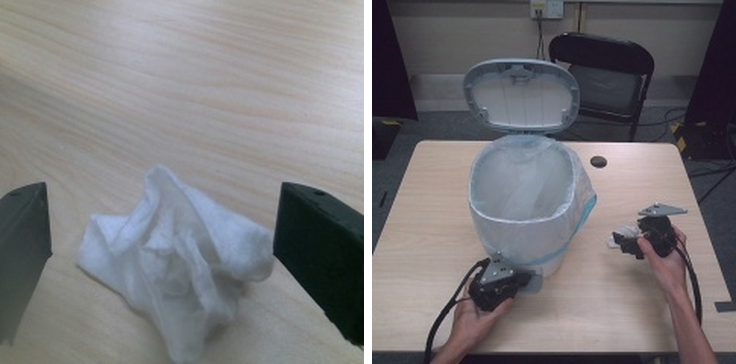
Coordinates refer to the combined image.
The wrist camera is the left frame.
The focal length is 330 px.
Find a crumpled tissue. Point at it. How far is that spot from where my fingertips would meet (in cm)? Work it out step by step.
Where the fingertips would meet: at (160, 207), depth ≈ 11.2 cm
Crumpled tissue: at (178, 263), depth ≈ 11.7 cm
Forward = object depth - fingertip depth = 11.7 - 11.2 = 0.5 cm
Right of the fingertips ≈ 0.7 cm
Down from the fingertips ≈ 2.0 cm
Straight-line distance = √(forward² + right² + down²) = √(0.5² + 0.7² + 2.0²) = 2.2 cm
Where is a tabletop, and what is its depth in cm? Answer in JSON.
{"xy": [282, 97], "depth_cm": 19.6}
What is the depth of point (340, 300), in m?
0.074
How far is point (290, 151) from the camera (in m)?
0.175
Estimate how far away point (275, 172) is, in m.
0.169
